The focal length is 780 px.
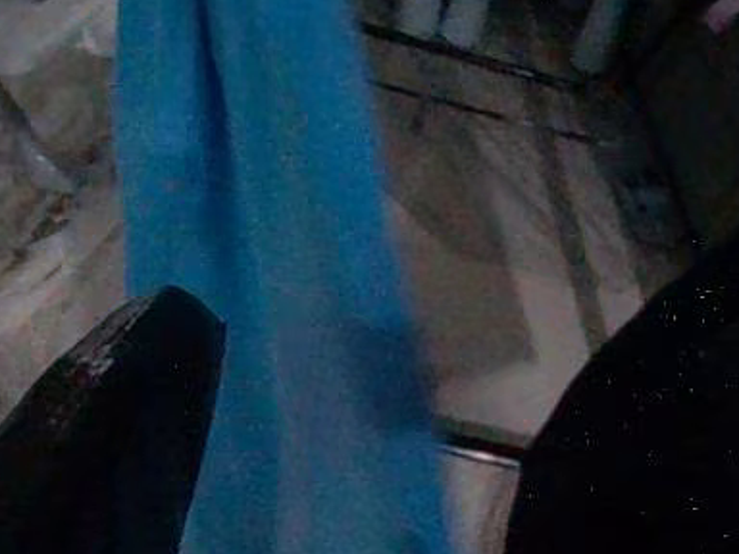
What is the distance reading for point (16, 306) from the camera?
88.3cm

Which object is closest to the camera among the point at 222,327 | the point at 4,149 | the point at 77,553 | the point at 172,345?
the point at 77,553

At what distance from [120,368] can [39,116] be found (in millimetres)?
1105

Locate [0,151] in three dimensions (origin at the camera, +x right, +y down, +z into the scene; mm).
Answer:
(-461, -157, 1010)

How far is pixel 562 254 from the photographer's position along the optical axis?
110.5 centimetres

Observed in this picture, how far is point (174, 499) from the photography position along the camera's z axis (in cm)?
8.1

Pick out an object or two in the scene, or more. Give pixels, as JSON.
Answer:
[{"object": "blurred blue cloth", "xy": [268, 251]}]

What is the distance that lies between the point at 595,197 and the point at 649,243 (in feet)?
0.362

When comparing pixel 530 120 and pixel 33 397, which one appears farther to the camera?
pixel 530 120

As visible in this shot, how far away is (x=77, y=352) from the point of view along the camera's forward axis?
3.18 inches

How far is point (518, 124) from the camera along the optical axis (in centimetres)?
127.1

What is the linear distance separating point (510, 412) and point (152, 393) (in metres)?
0.870

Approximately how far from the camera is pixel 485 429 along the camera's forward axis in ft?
2.921

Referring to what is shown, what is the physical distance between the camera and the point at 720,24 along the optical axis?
1014 millimetres

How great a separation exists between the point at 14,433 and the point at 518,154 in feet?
3.957

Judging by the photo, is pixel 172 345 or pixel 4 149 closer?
pixel 172 345

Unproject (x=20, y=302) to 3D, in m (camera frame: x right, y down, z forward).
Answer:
(-0.388, 0.030, 0.888)

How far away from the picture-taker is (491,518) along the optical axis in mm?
838
